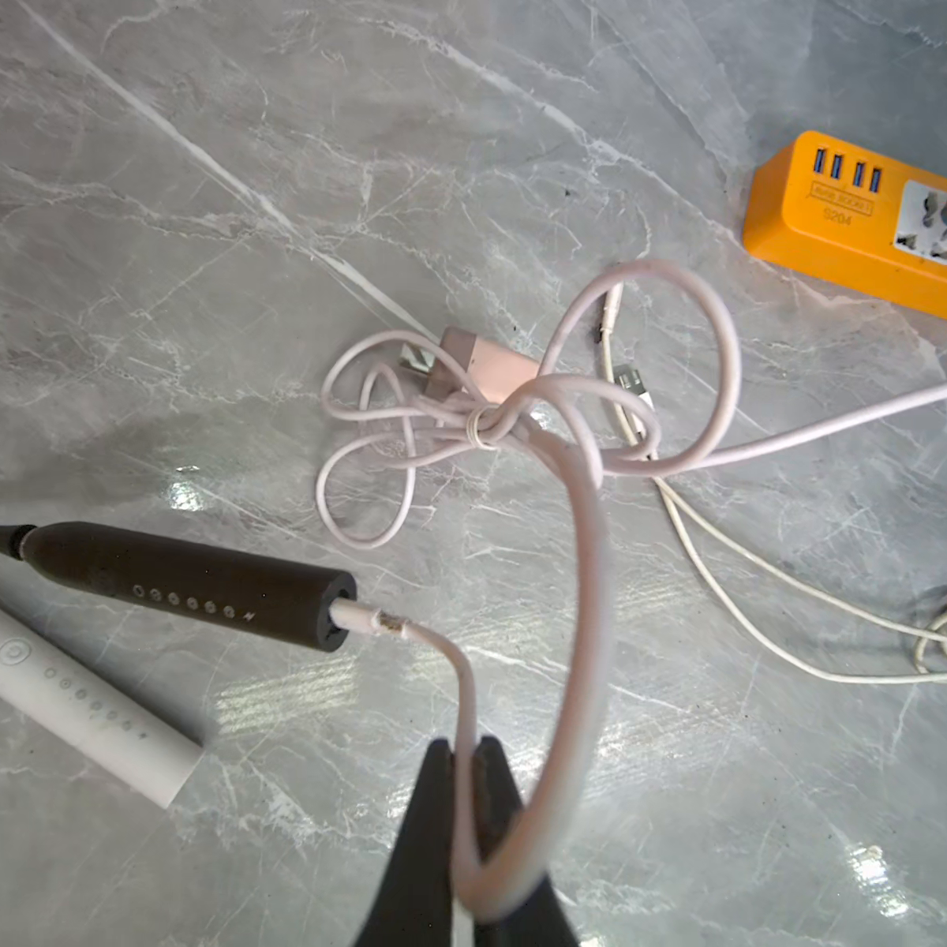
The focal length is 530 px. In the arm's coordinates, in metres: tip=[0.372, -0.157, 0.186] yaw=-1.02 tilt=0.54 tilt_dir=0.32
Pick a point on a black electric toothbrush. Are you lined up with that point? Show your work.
Black electric toothbrush: pixel (139, 577)
Going straight down, the gripper lands at: (468, 765)
Gap right in the image ≈ -0.103 m
Gap up in the image ≈ 0.019 m
Image right, in the arm's axes = (cos(yaw), sin(yaw)) = (cos(-1.02), sin(-1.02)) = (0.523, -0.852)
Image up, in the arm's axes = (-sin(yaw), cos(yaw)) = (0.852, 0.523)
Move = gap right × image right + gap up × image up = -0.103 × (0.523, -0.852) + 0.019 × (0.852, 0.523) = (-0.038, 0.098) m
New position = tip + move = (0.372, -0.157) + (-0.038, 0.098) = (0.334, -0.059) m
Distance to move = √((-0.038)² + 0.098²) = 0.105 m
Lined up (within 0.02 m)? 0.105 ≥ 0.02, so no
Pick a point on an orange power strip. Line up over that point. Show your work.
Orange power strip: pixel (844, 211)
Going straight down, the gripper lands at: (468, 765)
Gap right in the image ≈ 0.207 m
Gap up in the image ≈ 0.176 m
Image right, in the arm's axes = (cos(yaw), sin(yaw)) = (cos(-1.02), sin(-1.02)) = (0.523, -0.852)
Image up, in the arm's axes = (-sin(yaw), cos(yaw)) = (0.852, 0.523)
Move = gap right × image right + gap up × image up = 0.207 × (0.523, -0.852) + 0.176 × (0.852, 0.523) = (0.258, -0.084) m
New position = tip + move = (0.372, -0.157) + (0.258, -0.084) = (0.630, -0.241) m
Distance to move = √(0.258² + (-0.084)²) = 0.271 m
Already lined up (within 0.02 m)? 0.271 ≥ 0.02, so no
